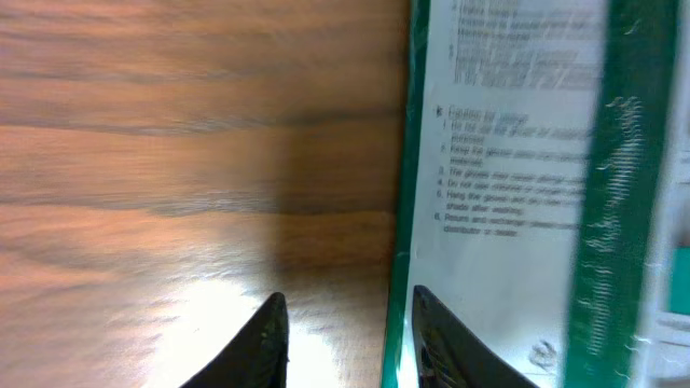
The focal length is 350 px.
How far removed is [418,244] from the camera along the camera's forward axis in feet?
0.359

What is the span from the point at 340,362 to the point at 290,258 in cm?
3.9

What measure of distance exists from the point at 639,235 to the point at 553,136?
0.127 feet

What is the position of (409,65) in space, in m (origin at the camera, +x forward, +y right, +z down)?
(0.111, 0.022, -0.041)

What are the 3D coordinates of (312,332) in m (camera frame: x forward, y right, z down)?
(0.116, -0.010, 0.046)

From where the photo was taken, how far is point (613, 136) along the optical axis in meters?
0.103

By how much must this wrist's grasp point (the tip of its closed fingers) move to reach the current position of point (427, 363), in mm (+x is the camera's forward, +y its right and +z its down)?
(-13, 20, 6)

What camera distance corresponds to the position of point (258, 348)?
0.215ft

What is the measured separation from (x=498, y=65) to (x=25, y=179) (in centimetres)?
14.9

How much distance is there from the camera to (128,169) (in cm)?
10.9

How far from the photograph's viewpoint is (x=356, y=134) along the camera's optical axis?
113 millimetres

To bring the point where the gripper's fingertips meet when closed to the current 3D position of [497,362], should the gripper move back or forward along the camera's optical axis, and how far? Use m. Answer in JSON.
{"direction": "back", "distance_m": 0.036}

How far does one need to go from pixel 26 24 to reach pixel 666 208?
0.198 m

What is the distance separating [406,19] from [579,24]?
51mm

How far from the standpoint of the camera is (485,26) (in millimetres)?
104

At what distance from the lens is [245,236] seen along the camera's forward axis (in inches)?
4.43

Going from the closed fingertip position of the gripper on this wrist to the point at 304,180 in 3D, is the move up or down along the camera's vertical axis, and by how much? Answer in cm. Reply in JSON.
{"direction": "up", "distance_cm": 3.9}

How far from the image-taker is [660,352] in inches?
4.06

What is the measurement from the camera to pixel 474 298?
0.354 ft

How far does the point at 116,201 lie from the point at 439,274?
4.08 inches

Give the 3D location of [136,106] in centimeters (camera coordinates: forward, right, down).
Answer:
(10.8, -6.4, -2.7)

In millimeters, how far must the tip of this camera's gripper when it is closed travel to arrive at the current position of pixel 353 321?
24
